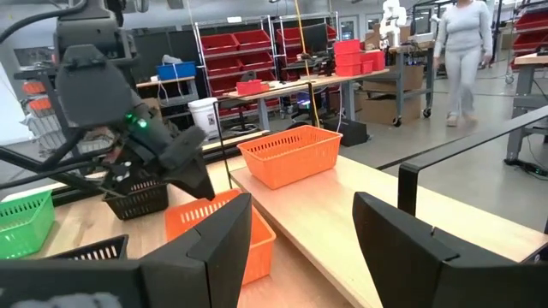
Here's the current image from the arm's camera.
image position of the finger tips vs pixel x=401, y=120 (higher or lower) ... Lower.
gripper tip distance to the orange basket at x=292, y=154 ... 33 cm.
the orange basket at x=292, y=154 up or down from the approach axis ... Down.
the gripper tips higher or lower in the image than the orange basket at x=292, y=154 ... Lower.
